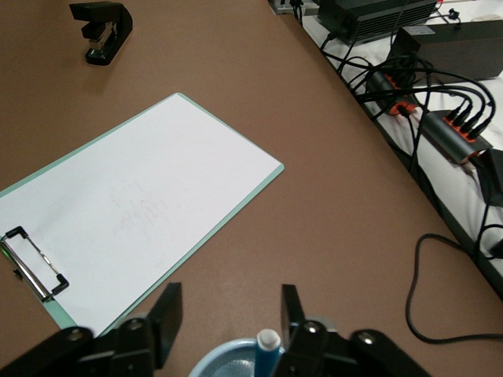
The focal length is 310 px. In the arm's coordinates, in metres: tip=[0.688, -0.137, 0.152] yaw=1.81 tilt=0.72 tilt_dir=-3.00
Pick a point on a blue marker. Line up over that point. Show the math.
Blue marker: at (266, 350)
Going straight down, the gripper lands at: (228, 343)
Offset right in the picture ≈ 0.022 m
Offset up in the picture ≈ -0.020 m
Picture right, in the arm's axes = (cos(yaw), sin(yaw)) = (cos(1.81), sin(1.81)) = (-0.237, 0.972)
Picture up, in the arm's axes = (-sin(yaw), cos(yaw)) = (-0.972, -0.237)
Move = offset right · picture right + offset up · picture up = 0.022 · (-0.237, 0.972) + (-0.020) · (-0.972, -0.237) = (0.014, 0.026) m
Target = tip + move = (0.688, -0.137) + (0.014, 0.026) = (0.702, -0.111) m
Length of the move = √(0.014² + 0.026²) = 0.030 m
Lined up before moving (within 0.02 m)? 0.030 ≥ 0.02, so no
